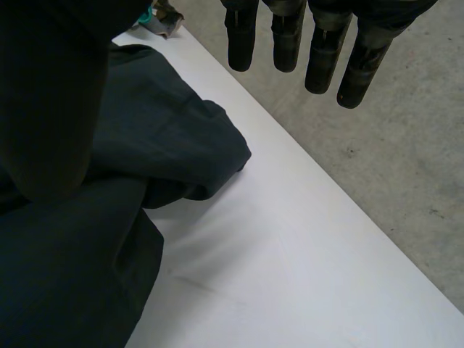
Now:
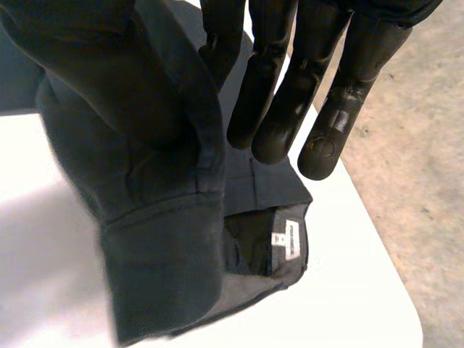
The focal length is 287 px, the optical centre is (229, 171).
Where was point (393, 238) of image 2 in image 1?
[413, 247]
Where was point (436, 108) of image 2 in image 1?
[406, 114]
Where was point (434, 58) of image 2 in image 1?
[388, 73]
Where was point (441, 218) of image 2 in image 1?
[451, 214]
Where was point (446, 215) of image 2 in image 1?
[456, 210]
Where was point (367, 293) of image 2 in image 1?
[408, 311]
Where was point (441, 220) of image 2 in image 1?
[452, 216]
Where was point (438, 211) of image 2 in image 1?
[446, 208]
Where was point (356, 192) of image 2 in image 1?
[362, 211]
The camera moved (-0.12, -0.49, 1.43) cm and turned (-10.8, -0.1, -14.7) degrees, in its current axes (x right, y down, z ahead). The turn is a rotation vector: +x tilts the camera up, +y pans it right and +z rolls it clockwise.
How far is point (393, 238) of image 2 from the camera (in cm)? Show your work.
Match in image 1: (413, 247)
Lens distortion: small
Without the rotation = (413, 247) rotated by (10.8, 0.1, 14.7) degrees = (388, 234)
Shift in x = 388 - 393 = -5 px, too small to triangulate
Depth by eye ≈ 62.8 cm
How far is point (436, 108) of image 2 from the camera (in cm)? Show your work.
Match in image 1: (406, 114)
Lens distortion: small
Without the rotation = (406, 114) rotated by (10.8, 0.1, 14.7) degrees = (430, 106)
Shift in x = 430 - 436 = -6 px, too small to triangulate
Depth by eye ≈ 53.9 cm
